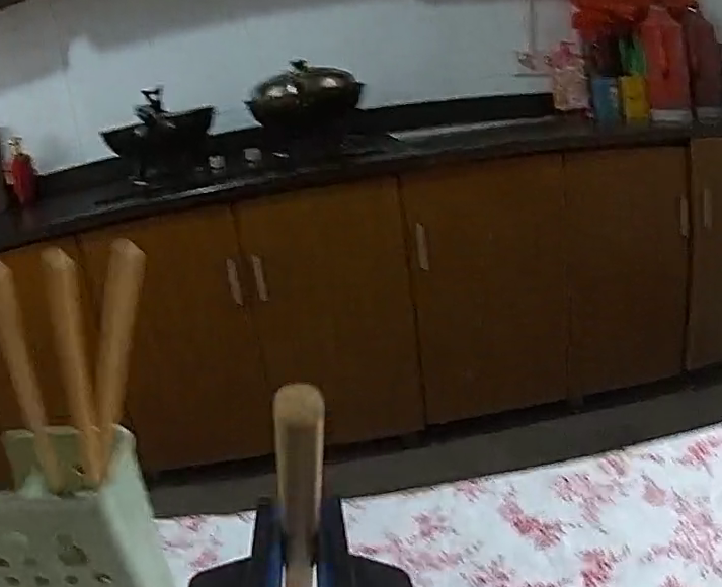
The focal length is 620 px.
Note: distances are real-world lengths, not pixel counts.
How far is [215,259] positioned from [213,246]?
31 mm

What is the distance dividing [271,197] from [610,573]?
116.5 cm

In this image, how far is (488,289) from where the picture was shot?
4.927 feet

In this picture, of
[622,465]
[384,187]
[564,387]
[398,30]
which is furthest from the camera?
[398,30]

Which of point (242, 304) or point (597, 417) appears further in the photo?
point (597, 417)

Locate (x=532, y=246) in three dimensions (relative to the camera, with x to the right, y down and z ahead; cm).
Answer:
(41.8, -12.0, 148.3)

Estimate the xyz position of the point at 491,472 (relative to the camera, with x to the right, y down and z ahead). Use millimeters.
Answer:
(328, 432, 1468)

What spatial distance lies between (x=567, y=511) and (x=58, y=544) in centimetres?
33.2

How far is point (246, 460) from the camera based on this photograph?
1.61 meters

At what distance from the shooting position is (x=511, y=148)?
1413mm

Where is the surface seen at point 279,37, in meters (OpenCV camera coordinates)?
(-0.232, -0.795, 1.800)

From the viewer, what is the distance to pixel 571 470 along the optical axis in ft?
1.49

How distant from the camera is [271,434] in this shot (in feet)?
5.08

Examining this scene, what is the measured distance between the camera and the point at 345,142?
1.66m

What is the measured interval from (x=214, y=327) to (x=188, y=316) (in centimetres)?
6.6

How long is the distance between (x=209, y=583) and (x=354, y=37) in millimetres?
1933

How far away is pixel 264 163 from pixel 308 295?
34.7 cm

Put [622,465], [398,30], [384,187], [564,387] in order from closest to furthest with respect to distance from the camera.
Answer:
[622,465] < [384,187] < [564,387] < [398,30]

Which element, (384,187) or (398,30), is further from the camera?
(398,30)

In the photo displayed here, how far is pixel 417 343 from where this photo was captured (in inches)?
59.85

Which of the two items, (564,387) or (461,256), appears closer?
(461,256)

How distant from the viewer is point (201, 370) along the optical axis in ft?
4.83

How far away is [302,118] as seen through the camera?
1549mm
